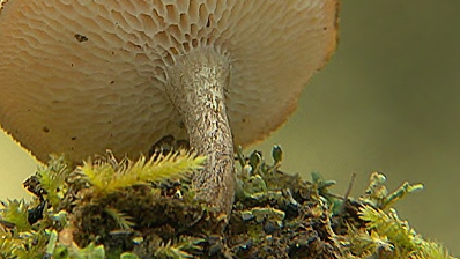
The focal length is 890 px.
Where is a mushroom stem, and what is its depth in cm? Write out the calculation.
Pixel: (206, 120)
Endpoints: (193, 51), (223, 212)
Apparent span = √((223 - 193)² + (212 - 51)²) = 164 px
True span ≈ 2.0 cm
Distance from the camera = focal length · true span / apparent span = 890 · 2.0 / 164 = 10.9 cm
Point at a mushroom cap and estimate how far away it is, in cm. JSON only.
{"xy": [155, 17], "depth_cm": 11.3}
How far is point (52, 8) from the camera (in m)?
0.110
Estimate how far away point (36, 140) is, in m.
0.125
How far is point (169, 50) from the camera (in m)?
0.116
